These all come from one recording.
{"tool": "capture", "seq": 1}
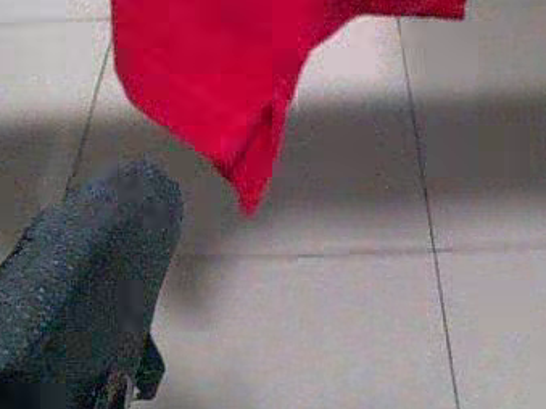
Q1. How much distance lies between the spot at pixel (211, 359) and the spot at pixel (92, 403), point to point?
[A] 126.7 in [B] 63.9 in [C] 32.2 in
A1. C

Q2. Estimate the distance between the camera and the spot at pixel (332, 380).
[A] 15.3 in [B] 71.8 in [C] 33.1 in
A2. C

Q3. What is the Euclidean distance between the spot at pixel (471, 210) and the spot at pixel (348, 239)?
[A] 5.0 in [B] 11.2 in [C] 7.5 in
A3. C

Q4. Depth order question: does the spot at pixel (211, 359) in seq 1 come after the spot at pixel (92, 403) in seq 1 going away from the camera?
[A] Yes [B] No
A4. A

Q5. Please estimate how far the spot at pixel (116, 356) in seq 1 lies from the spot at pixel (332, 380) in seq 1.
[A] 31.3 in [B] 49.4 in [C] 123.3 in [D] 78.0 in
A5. A

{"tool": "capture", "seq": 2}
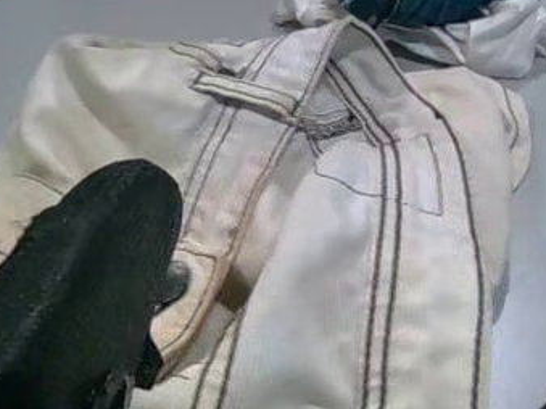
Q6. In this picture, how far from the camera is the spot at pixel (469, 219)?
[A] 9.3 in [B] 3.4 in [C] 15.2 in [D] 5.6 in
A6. A

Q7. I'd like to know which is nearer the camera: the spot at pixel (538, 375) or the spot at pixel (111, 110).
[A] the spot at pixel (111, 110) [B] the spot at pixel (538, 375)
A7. B

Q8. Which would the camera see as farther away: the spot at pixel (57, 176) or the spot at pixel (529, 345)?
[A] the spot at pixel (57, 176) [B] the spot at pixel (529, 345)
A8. A

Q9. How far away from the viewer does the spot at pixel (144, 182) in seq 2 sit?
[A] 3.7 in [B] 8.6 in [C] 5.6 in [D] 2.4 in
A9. A

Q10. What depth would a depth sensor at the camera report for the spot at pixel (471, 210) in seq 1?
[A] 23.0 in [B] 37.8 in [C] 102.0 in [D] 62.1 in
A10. B

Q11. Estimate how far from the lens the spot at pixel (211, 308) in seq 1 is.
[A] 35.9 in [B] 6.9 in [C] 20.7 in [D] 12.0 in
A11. A

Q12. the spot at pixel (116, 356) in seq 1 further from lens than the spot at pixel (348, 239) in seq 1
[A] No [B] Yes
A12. A

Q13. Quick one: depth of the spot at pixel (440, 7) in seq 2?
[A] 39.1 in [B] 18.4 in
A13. B

